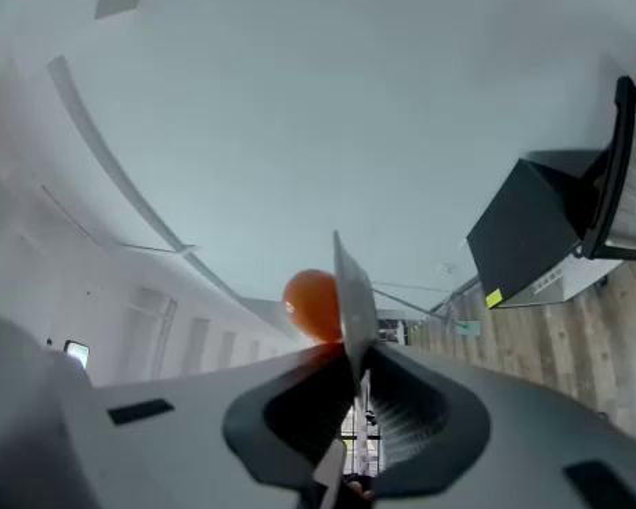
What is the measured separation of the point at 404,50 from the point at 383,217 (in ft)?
1.996

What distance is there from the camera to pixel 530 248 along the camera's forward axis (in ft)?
1.299

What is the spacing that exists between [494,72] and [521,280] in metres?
0.576

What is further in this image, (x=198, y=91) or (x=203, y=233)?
(x=203, y=233)

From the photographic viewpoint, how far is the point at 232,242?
1233 millimetres

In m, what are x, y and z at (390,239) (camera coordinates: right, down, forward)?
(0.346, -0.068, 0.958)

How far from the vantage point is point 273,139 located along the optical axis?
0.605 meters

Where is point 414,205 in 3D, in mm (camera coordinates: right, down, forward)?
(367, -189, 732)

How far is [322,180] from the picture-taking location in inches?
28.30

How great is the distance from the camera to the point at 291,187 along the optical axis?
30.54 inches

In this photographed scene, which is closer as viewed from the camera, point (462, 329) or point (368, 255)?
point (368, 255)

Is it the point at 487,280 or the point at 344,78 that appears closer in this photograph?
the point at 344,78

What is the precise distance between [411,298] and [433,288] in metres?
0.249

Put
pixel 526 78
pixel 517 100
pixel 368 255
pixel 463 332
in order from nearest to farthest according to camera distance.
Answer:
pixel 526 78 < pixel 517 100 < pixel 368 255 < pixel 463 332

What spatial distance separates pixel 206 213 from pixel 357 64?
93.9cm

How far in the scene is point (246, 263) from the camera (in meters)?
1.456

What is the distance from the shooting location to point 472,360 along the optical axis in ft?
3.892

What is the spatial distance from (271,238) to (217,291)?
4.003 ft

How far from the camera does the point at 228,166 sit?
0.734m

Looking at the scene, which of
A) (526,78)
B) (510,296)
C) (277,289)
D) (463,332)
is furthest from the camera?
(277,289)

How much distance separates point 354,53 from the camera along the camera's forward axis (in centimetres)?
35.1

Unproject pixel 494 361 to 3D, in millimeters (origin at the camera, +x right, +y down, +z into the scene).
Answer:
(1054, 714, 950)

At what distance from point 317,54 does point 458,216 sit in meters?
0.765
